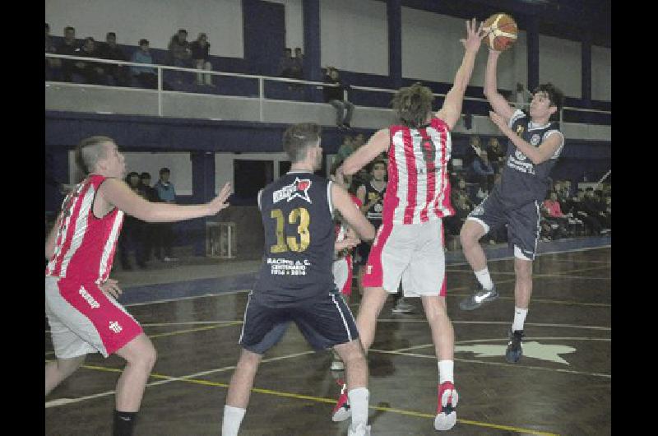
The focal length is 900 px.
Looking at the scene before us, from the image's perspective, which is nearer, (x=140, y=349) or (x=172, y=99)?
(x=140, y=349)

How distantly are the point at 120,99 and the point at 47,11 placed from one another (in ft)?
14.2

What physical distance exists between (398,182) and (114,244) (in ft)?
6.79

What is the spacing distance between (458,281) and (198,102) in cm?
717

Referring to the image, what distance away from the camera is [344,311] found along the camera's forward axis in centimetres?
534

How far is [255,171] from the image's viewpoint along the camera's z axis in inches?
1004

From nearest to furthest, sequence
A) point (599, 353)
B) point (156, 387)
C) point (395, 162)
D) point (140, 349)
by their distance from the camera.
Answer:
1. point (140, 349)
2. point (395, 162)
3. point (156, 387)
4. point (599, 353)

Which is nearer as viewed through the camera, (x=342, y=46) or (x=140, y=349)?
(x=140, y=349)

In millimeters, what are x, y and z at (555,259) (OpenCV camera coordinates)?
(5273, 967, 20906)

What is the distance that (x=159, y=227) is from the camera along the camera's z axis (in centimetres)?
1934

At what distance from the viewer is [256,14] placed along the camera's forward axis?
25906 millimetres

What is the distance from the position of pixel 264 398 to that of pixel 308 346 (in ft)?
8.21

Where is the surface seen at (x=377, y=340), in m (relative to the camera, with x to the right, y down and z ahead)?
(0.53, 1.35, 9.84)

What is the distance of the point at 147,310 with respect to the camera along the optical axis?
497 inches

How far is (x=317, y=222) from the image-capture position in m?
5.29

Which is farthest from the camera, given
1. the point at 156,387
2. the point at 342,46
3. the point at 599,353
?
the point at 342,46

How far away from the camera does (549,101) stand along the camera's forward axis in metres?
8.26

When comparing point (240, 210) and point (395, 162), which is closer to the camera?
point (395, 162)

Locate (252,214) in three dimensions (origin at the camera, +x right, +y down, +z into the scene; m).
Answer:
(-2.00, -0.10, 23.36)

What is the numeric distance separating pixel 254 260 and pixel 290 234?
50.0 feet

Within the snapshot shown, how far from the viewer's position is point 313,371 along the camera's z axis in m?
8.20

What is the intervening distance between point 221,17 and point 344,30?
199 inches

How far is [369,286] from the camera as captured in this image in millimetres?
6398
